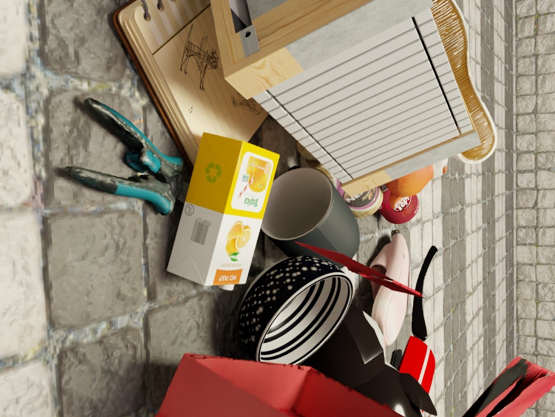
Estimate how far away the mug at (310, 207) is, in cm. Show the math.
Opposite edges: (261, 226), (358, 226)
True size across the line of sight ≈ 10.5 cm
Apparent size = 358 - 261 = 97 px
Focal length ≈ 530 px
Depth = focal length × true size / apparent size = 530 × 10.5 / 97 = 57.4 cm
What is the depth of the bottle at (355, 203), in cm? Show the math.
Opposite edges: (296, 147), (383, 196)
True size across the line of sight ≈ 12.2 cm
Apparent size = √((383 - 296)² + (196 - 147)²) = 100 px
Depth = focal length × true size / apparent size = 530 × 12.2 / 100 = 64.7 cm
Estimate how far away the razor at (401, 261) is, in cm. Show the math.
Opposite edges: (399, 230), (399, 282)
True size across the line of sight ≈ 9.1 cm
Apparent size = 282 - 230 = 52 px
Depth = focal length × true size / apparent size = 530 × 9.1 / 52 = 92.8 cm
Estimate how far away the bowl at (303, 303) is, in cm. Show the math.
Opposite edges: (239, 308), (349, 308)
True size across the line of sight ≈ 10.8 cm
Apparent size = 349 - 239 = 110 px
Depth = focal length × true size / apparent size = 530 × 10.8 / 110 = 52.0 cm
